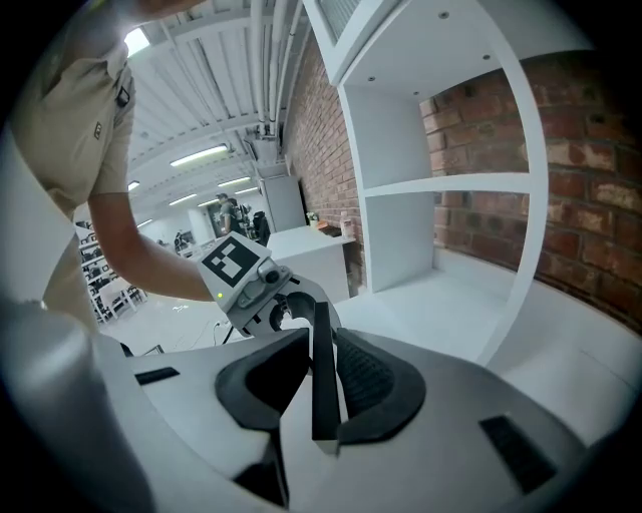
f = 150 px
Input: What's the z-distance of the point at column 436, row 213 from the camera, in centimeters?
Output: 42.6 centimeters.
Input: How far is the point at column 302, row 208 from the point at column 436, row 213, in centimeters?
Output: 207.5 centimeters.
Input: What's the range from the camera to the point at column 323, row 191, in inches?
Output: 55.5 inches.
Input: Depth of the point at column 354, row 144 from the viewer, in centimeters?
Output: 26.0 centimeters.
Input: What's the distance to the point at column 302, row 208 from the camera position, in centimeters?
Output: 228.5 centimeters.
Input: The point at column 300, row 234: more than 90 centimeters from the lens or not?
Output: Yes.
